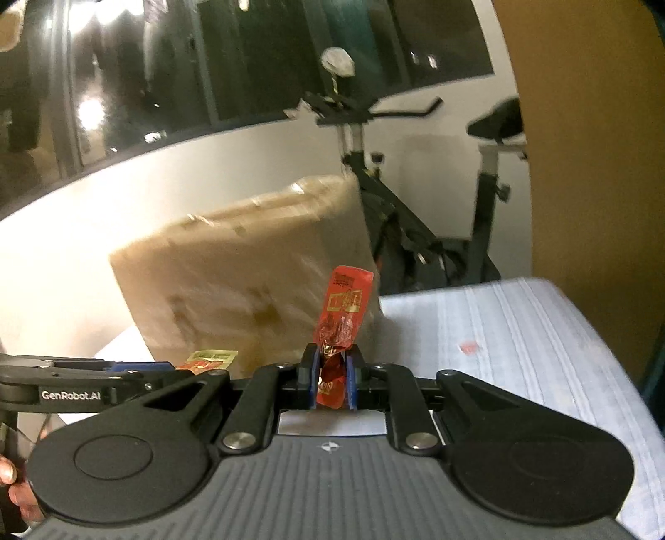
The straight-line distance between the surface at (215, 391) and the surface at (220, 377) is 0.010m.
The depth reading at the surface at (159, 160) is 1.084m.
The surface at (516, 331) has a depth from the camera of 0.355m.
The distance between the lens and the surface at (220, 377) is 0.087m.
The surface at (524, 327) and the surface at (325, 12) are 2.042m apart.
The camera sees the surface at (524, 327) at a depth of 0.356m.
